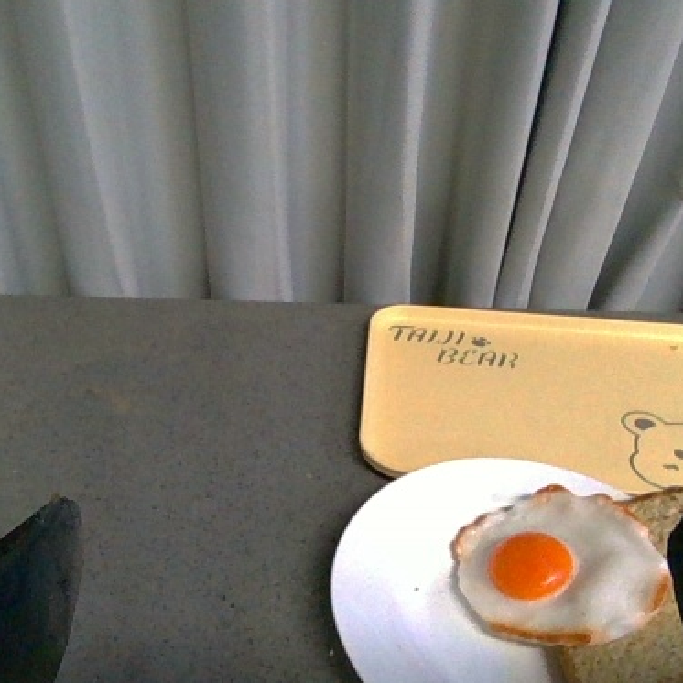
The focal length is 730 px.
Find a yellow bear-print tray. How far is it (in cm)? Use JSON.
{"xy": [638, 405], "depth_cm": 55.2}
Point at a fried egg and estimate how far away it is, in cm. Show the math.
Location: (559, 566)
Edges: (470, 611), (648, 533)
Size in the image = √((648 − 470)² + (611 − 533)²) = 194 px
Physical size ≈ 9.5 cm
Depth = focal length × physical size / size in the image = 730 × 9.5 / 194 = 35.7 cm
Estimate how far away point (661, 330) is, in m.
0.626
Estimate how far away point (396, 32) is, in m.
0.546
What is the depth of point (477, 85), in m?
0.590
